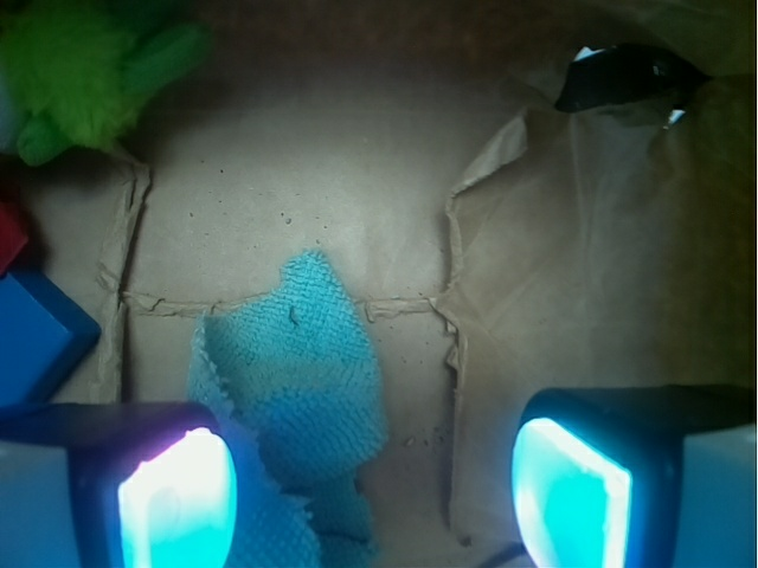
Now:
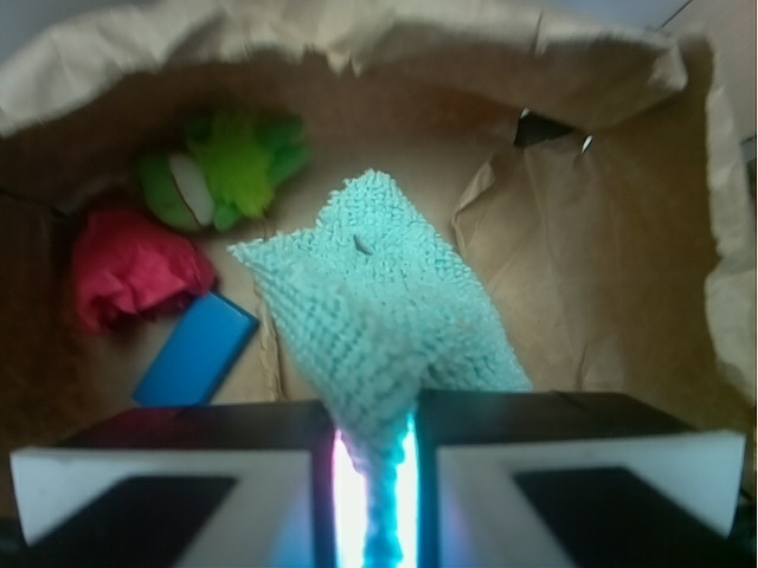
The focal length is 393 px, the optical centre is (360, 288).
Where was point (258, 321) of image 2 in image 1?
[98, 332]
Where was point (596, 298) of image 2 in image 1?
[645, 359]
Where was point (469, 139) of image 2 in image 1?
[489, 84]
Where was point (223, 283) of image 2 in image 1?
[52, 258]
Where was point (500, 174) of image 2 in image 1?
[532, 145]
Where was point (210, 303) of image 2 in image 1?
[8, 294]
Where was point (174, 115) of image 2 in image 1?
out of view
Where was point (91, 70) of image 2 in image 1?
out of view
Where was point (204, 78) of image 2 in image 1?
out of view
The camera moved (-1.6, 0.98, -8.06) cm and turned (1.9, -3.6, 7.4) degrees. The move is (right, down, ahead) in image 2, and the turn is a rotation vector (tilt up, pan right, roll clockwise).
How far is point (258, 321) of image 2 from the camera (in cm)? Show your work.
Match in image 1: (98, 332)
Lens distortion: too large to triangulate
Estimated depth ≈ 19.5 cm
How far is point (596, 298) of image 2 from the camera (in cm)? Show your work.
Match in image 1: (645, 359)
Lens distortion: too large to triangulate
Estimated depth ≈ 20.2 cm
